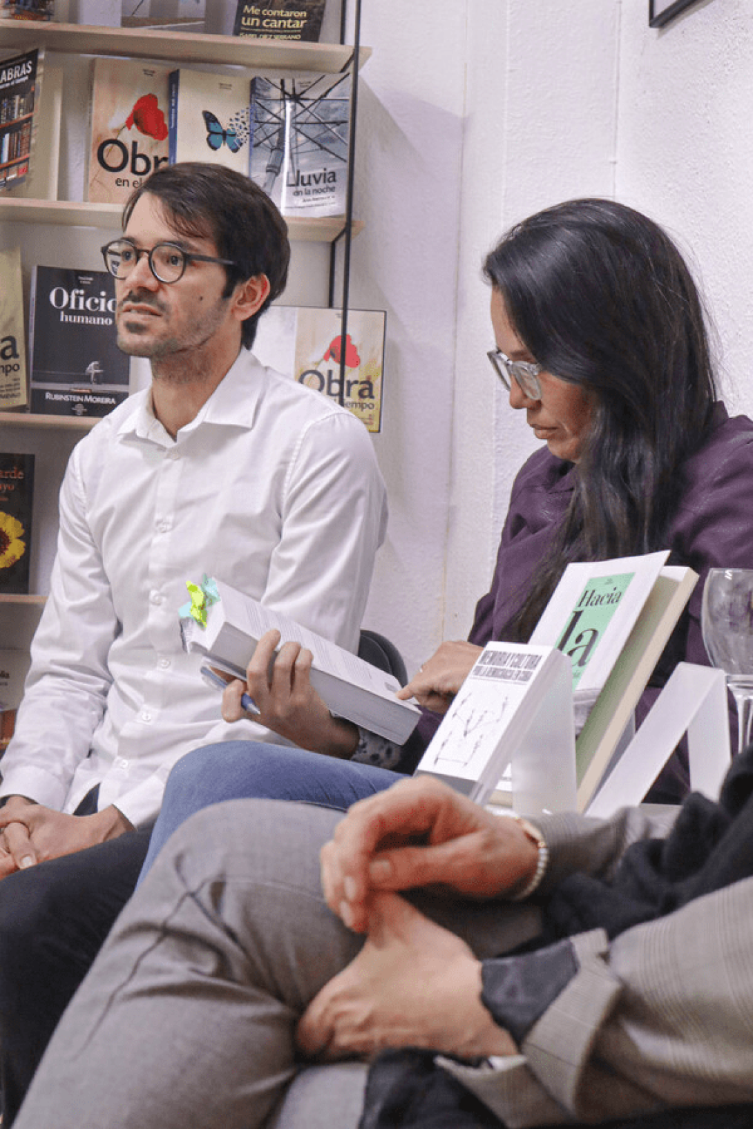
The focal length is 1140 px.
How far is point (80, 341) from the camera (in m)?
2.69
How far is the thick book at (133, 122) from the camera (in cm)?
267.4
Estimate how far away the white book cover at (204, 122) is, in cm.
268.9
